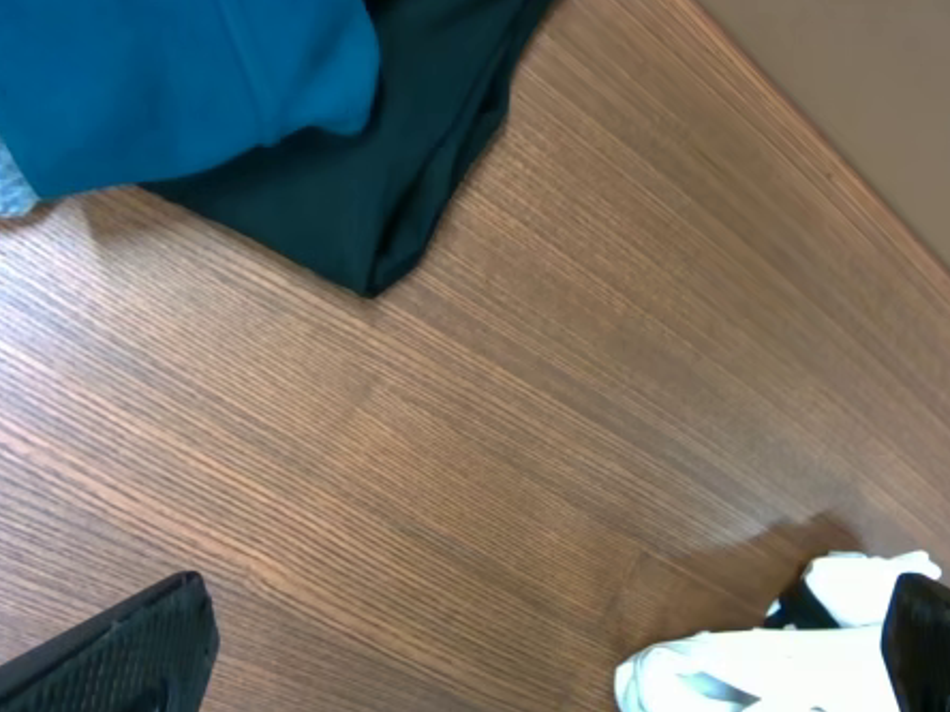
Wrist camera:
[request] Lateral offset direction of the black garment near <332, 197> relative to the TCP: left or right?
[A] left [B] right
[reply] A
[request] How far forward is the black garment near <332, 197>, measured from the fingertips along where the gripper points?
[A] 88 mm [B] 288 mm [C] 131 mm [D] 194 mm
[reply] D
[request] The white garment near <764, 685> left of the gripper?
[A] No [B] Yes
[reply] A
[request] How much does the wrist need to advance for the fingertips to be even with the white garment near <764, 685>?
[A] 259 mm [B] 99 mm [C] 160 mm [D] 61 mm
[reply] C
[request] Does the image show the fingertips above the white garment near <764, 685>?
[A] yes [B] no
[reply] A
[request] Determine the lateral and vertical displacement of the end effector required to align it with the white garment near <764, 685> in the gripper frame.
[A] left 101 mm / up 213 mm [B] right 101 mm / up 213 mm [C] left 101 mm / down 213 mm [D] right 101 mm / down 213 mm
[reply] D
